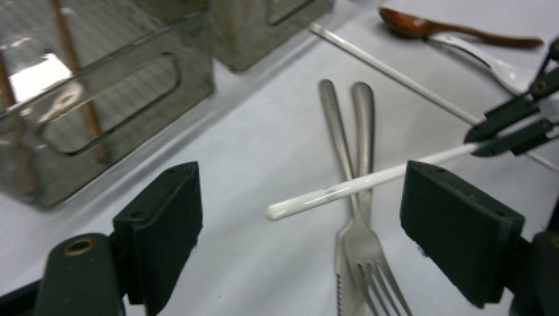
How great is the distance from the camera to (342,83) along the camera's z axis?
0.258 meters

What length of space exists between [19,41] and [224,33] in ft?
0.594

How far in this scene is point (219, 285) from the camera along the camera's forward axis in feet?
0.553

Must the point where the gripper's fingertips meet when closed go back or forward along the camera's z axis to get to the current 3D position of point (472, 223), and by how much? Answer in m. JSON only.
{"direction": "back", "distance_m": 0.043}

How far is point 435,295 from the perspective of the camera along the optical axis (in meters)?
0.177

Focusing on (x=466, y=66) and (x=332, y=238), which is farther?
(x=466, y=66)

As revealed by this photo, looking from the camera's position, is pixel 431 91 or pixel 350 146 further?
pixel 431 91

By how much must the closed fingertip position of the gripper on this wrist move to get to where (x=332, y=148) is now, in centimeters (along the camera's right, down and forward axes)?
(3.2, -1.6, 11.0)

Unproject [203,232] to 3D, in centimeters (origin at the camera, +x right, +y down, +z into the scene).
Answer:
(-4.8, 4.7, 18.3)

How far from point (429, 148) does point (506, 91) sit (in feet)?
0.395

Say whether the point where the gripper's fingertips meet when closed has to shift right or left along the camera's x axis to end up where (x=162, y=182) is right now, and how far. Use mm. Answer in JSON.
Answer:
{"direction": "left", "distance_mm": 44}

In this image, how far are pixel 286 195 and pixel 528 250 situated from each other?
0.146 m

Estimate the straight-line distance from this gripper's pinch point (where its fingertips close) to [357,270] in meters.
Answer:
0.095

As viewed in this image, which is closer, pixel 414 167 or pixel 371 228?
pixel 414 167

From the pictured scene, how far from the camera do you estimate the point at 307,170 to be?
8.34 inches

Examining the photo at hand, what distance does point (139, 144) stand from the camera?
0.203 meters

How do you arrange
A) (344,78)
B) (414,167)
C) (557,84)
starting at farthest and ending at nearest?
(344,78)
(557,84)
(414,167)

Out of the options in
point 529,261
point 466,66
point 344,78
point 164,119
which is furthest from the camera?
point 466,66

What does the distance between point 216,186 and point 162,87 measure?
0.325 feet

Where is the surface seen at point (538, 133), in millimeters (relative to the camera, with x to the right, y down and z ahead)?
(149, -14, 163)

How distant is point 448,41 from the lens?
0.285 m

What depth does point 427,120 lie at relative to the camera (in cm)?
24.6

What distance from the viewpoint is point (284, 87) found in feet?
0.816

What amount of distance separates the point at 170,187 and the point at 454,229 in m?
0.079

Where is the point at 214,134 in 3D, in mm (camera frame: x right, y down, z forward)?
(-50, -18, 219)

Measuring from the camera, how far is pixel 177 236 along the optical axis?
0.080m
